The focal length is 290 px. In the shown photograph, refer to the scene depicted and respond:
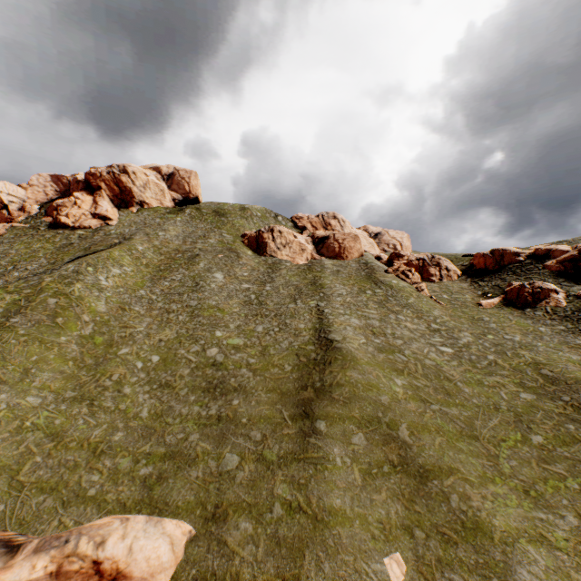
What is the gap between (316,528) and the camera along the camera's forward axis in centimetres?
1498

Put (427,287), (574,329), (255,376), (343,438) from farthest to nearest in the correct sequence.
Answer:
(427,287) → (574,329) → (255,376) → (343,438)

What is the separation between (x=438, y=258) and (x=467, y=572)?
48.4 metres

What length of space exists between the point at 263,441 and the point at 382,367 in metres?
12.8

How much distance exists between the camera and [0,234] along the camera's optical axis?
184 ft

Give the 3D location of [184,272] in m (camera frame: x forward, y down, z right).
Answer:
(46.22, -2.82, -16.83)

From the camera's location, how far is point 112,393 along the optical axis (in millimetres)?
25078

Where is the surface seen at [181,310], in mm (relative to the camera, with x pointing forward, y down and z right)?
(37344, 2509, -14062)

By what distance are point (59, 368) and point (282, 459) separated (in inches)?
865

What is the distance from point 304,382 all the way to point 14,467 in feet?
66.1

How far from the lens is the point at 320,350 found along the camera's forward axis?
1150 inches

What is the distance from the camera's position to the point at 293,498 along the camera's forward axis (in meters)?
16.4

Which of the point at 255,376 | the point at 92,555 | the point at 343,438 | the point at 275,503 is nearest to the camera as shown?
the point at 92,555

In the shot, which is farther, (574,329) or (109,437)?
(574,329)

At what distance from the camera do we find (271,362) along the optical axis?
94.1 ft

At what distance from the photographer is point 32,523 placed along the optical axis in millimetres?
15938

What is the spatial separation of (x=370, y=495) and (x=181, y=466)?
12097 mm

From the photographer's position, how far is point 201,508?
16578 mm

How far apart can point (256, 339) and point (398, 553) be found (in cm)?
2169

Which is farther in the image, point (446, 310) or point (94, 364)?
point (446, 310)

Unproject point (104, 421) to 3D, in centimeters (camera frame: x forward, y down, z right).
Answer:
(2253, 1017, -1440)

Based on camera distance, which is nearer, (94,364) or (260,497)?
(260,497)

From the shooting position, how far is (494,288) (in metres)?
46.1
